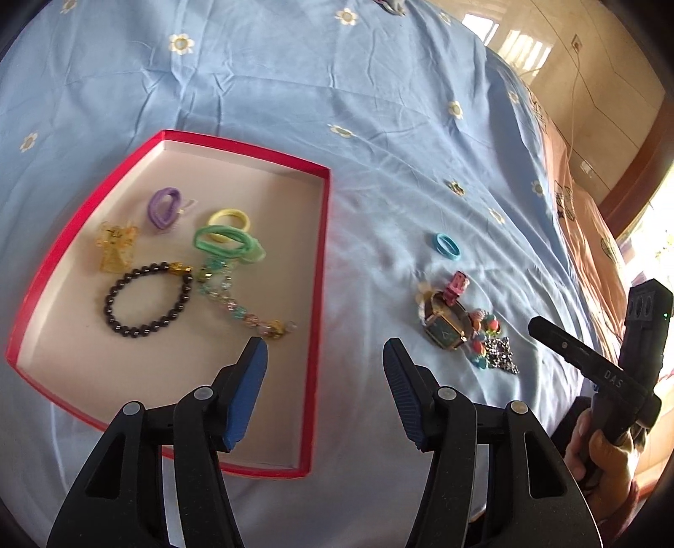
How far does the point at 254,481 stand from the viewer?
114mm

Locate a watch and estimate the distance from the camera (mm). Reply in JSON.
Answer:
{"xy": [444, 329], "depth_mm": 206}

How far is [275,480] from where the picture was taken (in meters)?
0.12

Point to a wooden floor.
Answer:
(589, 84)

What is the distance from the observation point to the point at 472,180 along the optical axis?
479 millimetres

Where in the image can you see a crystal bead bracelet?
[236,304]

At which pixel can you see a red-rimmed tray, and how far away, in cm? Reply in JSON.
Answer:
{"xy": [321, 236], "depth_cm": 21.8}

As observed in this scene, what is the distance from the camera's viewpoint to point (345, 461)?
0.442ft

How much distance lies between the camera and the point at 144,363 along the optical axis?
0.13 meters

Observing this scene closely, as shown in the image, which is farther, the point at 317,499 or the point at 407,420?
the point at 317,499

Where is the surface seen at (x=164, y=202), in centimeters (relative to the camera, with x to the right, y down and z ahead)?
(-14.1, -6.6, 19.0)

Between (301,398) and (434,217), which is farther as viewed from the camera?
(434,217)

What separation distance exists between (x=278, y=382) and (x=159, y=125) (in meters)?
0.38

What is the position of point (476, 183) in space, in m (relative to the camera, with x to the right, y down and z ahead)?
(0.338, -0.209, 0.482)

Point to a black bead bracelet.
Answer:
(148, 297)

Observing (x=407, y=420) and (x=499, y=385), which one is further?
(x=499, y=385)

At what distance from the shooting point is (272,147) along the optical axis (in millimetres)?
288

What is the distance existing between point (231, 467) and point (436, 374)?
0.540 feet

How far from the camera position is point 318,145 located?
32.5cm

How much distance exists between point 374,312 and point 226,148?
235mm

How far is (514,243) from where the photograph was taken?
13.82 inches

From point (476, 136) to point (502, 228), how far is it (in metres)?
0.29
